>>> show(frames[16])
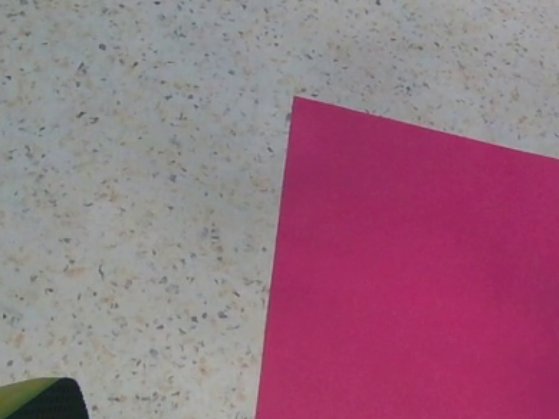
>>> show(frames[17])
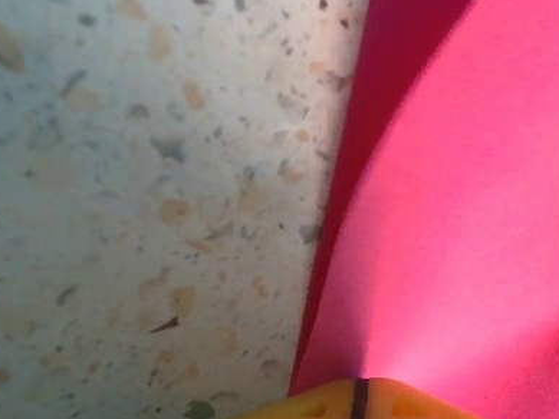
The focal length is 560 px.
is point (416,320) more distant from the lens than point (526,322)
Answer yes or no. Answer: no
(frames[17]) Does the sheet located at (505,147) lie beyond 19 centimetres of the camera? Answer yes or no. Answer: no
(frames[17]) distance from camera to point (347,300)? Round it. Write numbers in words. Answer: eight centimetres
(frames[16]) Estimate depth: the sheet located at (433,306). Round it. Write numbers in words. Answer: twenty-eight centimetres
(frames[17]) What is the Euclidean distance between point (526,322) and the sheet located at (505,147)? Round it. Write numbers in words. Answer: six centimetres
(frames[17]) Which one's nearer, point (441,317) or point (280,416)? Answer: point (280,416)
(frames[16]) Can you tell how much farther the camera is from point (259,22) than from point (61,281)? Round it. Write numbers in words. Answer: seven centimetres
